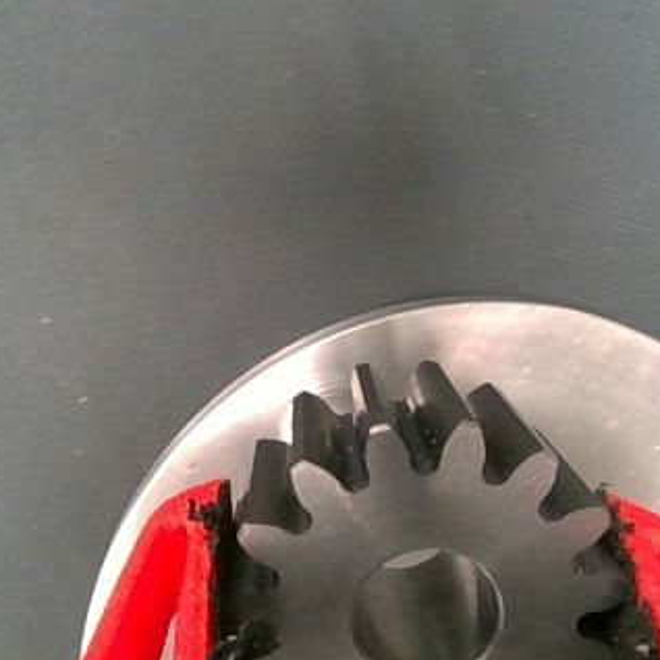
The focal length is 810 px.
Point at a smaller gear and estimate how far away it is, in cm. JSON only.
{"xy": [426, 617], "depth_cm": 9.1}
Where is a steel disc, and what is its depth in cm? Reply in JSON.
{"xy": [631, 387], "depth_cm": 15.0}
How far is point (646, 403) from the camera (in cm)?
15.1
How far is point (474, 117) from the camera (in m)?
0.144
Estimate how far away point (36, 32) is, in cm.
13.0
